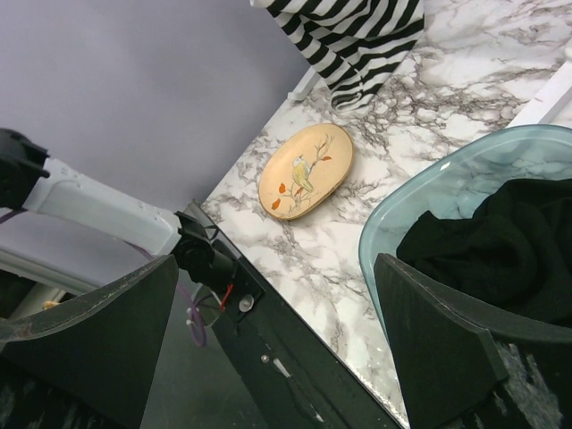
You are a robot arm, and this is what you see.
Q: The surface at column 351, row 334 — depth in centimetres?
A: 44.9 cm
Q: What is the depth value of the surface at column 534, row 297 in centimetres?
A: 24.4 cm
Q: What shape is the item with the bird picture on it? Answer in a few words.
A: A rounded oval.
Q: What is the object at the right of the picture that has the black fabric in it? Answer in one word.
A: Basin
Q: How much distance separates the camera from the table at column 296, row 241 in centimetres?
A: 58.8 cm
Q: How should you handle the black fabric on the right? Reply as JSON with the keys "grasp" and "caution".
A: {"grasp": "pinch a raised fold of the fabric and lift it slowly", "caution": "avoid catching the rim of the container with your fingers"}
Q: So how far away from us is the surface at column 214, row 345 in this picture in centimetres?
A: 58.1 cm
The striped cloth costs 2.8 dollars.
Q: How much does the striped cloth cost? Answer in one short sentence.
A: The striped cloth costs 2.8 dollars.
